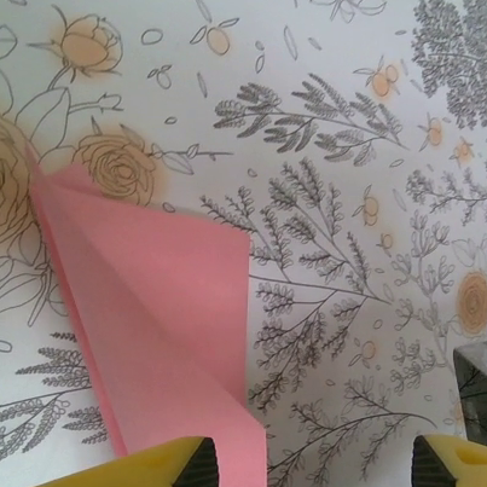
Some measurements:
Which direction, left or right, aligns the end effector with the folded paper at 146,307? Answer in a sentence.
Relative to the gripper, the folded paper at 146,307 is on the left.
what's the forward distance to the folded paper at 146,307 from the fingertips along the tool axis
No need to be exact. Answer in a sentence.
In the pointing direction, the distance still to close between the jaws and the folded paper at 146,307 is 68 millimetres.
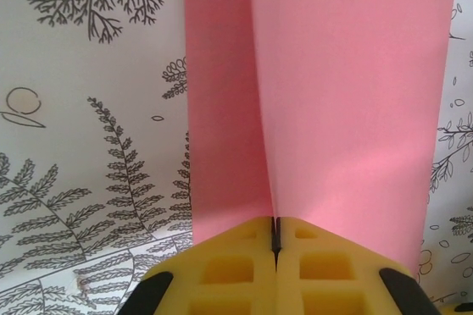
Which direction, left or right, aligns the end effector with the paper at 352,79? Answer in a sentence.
Relative to the gripper, the paper at 352,79 is on the right.
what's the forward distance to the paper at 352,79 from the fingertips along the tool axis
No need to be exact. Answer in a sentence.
In the pointing direction, the distance still to close between the jaws and the paper at 352,79 is 37 millimetres.
